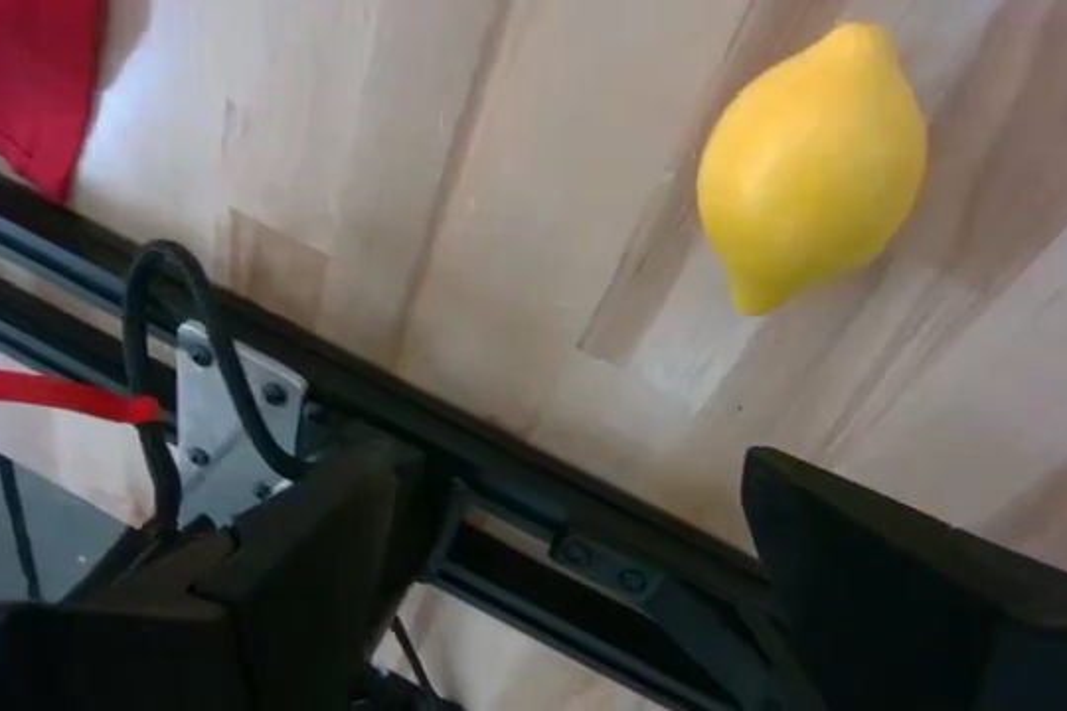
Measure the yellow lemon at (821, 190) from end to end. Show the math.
Actual size ≈ 5.0 cm
Opposite edges: (765, 72), (857, 265)
Size in pixels = √((857 - 765)² + (265 - 72)²) = 214 px
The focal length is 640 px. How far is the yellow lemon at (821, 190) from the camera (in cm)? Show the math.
Distance from the camera = focal length · actual size / size in pixels = 640 · 5.0 / 214 = 15.0 cm
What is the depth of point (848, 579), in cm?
7.8
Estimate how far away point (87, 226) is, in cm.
24.2
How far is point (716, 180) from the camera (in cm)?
15.2
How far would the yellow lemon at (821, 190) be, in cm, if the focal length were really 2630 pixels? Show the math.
Distance from the camera = focal length · actual size / size in pixels = 2630 · 5.0 / 214 = 61.4 cm
